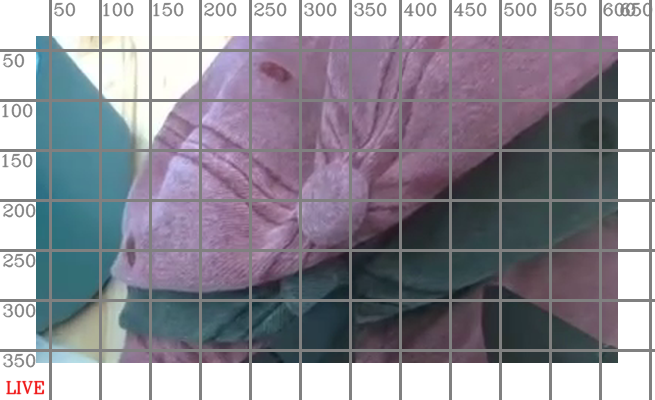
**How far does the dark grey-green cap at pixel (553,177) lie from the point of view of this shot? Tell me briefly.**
Roughly 9.9 cm.

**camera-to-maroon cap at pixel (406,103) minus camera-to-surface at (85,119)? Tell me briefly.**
Approximately -18.2 cm.

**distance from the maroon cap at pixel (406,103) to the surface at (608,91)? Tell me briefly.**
That's roughly 4.9 cm.

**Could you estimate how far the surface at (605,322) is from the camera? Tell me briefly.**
Around 11.0 cm.

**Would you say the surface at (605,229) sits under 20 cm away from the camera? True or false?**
True

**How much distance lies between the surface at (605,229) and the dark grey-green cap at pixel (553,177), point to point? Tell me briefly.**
About 2.7 cm.

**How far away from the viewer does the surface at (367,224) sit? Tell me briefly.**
It's roughly 9.4 cm from the lens.

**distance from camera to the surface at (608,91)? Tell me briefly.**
Close to 10.2 cm.

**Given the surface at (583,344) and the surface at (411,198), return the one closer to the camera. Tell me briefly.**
the surface at (583,344)

